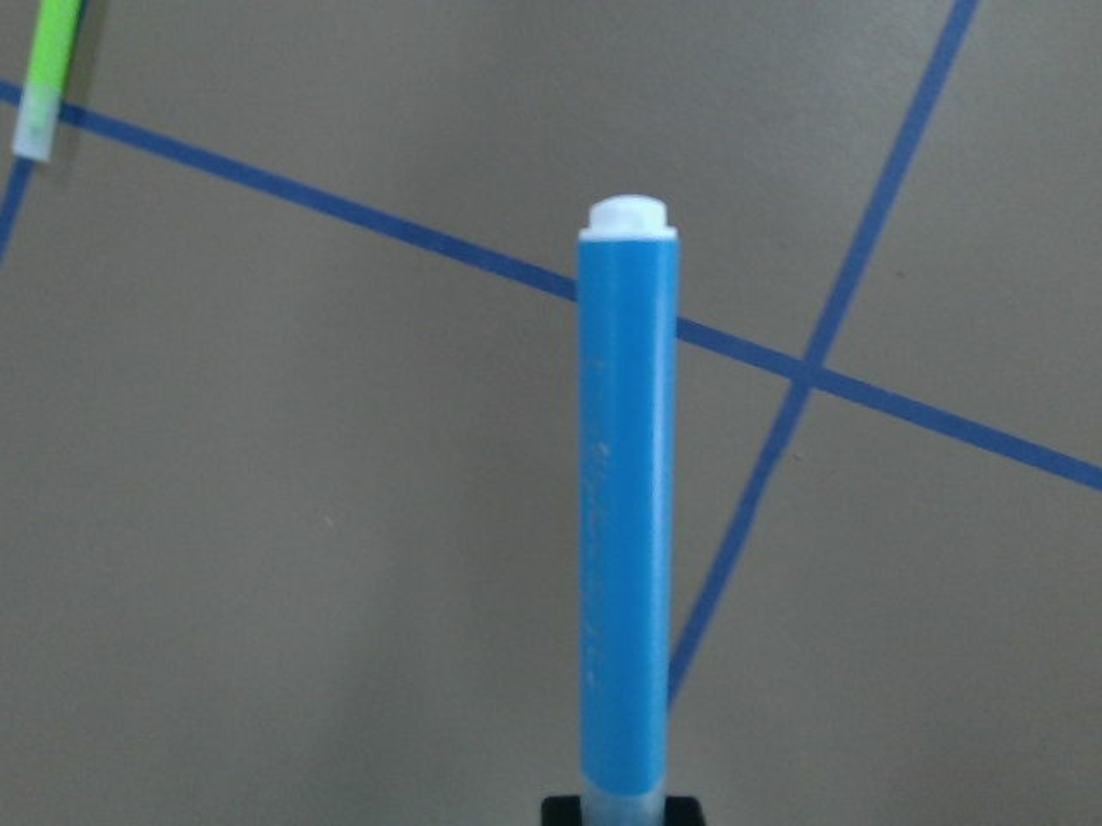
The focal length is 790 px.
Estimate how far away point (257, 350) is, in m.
0.39
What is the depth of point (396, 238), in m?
0.38
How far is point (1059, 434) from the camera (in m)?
0.36
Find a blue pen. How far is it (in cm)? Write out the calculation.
Location: (625, 245)
Edge pixels: (581, 511), (670, 511)
Span in pixels = 670 - 581 = 89 px
Real span ≈ 1.4 cm
Depth = focal length × real span / span in pixels = 790 × 1.4 / 89 = 12.4 cm
